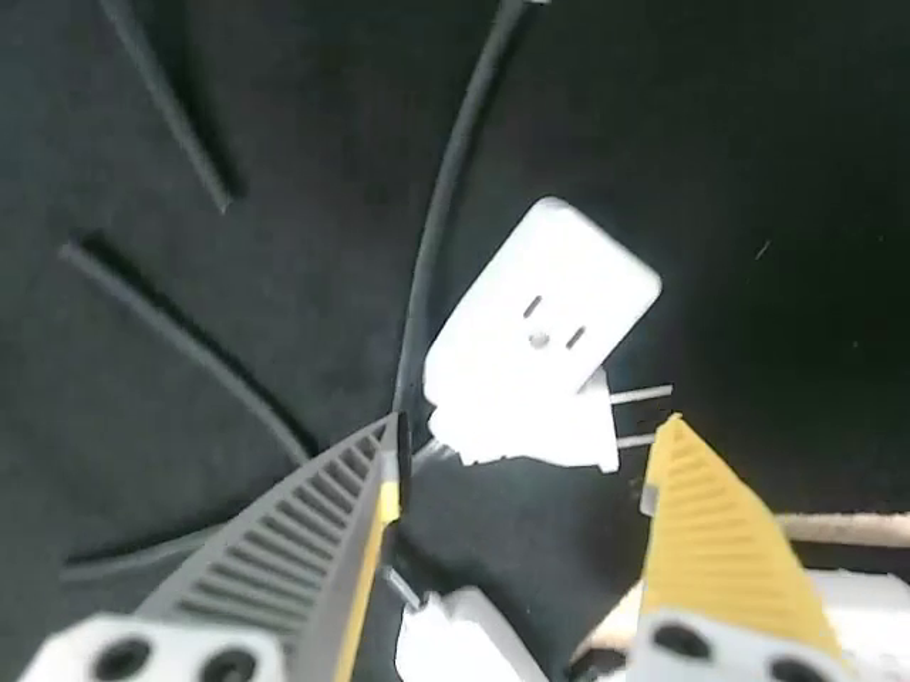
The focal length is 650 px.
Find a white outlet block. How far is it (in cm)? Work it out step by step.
Location: (548, 327)
Edges: (478, 404), (606, 235)
Size in the image = √((606 - 478)² + (404 - 235)²) = 212 px
True size ≈ 4.9 cm
Distance from the camera = focal length · true size / size in the image = 650 · 4.9 / 212 = 15.0 cm
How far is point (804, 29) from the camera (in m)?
0.132
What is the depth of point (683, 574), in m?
0.088
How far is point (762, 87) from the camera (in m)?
0.136
